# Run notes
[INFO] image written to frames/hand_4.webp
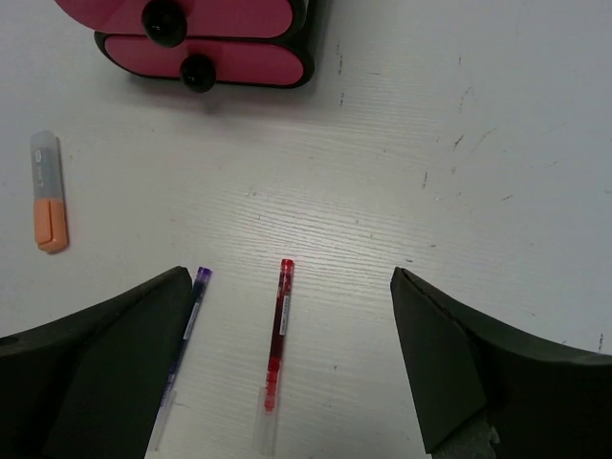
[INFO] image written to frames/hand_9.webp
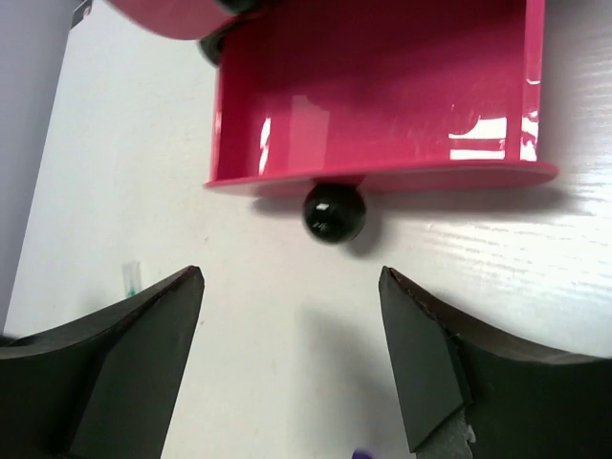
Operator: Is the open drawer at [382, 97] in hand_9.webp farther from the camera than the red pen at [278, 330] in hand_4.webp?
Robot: No
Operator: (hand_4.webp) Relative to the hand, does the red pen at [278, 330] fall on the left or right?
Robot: Left
